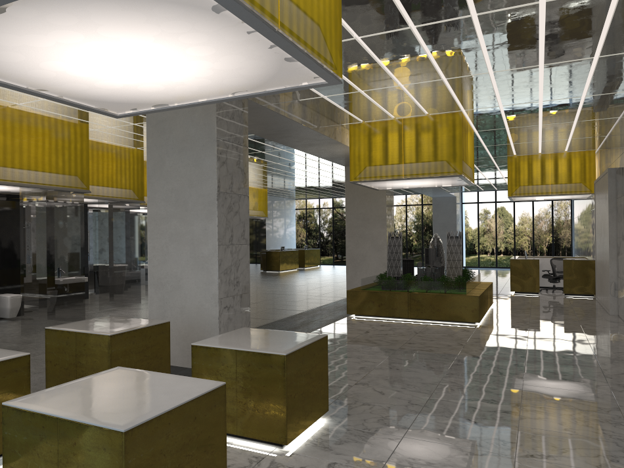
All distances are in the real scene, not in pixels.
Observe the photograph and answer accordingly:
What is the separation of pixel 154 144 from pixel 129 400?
23.9ft

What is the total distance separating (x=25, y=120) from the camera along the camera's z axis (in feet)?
43.5

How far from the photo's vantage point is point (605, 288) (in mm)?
21441

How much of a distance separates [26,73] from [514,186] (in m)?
24.3

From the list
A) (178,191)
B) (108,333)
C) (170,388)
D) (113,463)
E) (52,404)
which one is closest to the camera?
(113,463)

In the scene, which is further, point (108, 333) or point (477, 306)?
point (477, 306)

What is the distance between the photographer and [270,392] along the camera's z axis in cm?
662

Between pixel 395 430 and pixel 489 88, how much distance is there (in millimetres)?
9326

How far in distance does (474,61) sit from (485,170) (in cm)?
2088

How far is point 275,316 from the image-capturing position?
17.8 m

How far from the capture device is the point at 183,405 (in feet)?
14.7

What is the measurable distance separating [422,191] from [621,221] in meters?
20.5

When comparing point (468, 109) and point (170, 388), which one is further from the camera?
point (468, 109)

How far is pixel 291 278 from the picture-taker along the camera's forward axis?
34278mm

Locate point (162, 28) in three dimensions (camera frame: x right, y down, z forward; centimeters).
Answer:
(-115, -161, 426)

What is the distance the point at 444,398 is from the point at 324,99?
7888 mm

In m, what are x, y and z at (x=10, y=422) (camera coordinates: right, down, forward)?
(-2.41, 1.54, 4.13)

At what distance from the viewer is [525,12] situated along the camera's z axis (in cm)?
951

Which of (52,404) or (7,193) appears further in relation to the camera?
(7,193)

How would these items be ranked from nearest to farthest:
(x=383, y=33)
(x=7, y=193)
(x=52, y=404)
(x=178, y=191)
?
(x=52, y=404) → (x=383, y=33) → (x=178, y=191) → (x=7, y=193)

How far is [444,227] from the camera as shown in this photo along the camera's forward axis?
44.8m

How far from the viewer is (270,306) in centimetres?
2031

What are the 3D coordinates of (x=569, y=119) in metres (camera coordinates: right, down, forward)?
(7.31, -3.37, 18.61)
